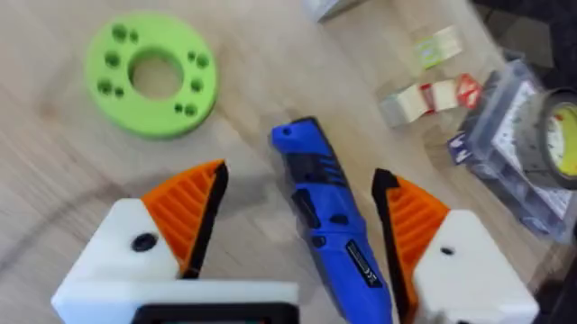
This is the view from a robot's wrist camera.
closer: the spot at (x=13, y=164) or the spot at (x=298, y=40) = the spot at (x=13, y=164)
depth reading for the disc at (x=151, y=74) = 9.8 inches
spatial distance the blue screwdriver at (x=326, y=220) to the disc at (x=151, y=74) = 6.8 inches
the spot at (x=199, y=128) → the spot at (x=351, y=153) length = 5.7 inches
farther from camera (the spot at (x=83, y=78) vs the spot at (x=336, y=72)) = the spot at (x=336, y=72)
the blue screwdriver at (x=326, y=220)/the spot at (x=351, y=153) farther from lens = the spot at (x=351, y=153)
